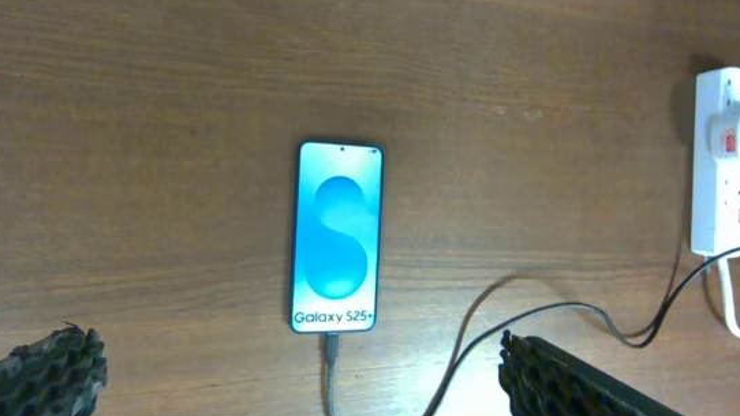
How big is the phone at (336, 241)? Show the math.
True size ≈ 15.7 cm
Endpoints: (333, 332), (341, 144)
Apparent size = √((341 - 333)² + (332 - 144)²) = 188 px
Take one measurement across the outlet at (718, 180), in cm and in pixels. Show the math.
True size ≈ 20.0 cm
Endpoints: (718, 70), (718, 253)
Apparent size = 253 - 70 = 183 px
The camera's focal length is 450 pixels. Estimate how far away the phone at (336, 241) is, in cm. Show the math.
Depth = focal length · true size / apparent size = 450 · 15.7 / 188 = 37.6 cm
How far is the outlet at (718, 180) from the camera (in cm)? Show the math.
Depth = focal length · true size / apparent size = 450 · 20.0 / 183 = 49.2 cm
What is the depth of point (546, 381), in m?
0.085
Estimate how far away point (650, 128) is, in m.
0.481
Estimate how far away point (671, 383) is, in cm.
49.3
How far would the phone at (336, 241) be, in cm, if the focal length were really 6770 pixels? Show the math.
Depth = focal length · true size / apparent size = 6770 · 15.7 / 188 = 565.4 cm
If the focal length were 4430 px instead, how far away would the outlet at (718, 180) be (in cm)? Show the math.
Depth = focal length · true size / apparent size = 4430 · 20.0 / 183 = 484.2 cm
